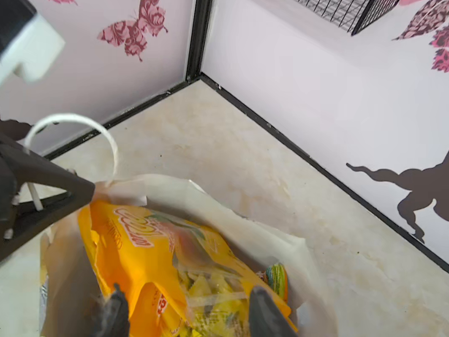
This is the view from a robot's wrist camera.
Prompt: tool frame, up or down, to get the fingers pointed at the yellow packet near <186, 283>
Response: down

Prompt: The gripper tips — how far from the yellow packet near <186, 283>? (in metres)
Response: 0.107 metres

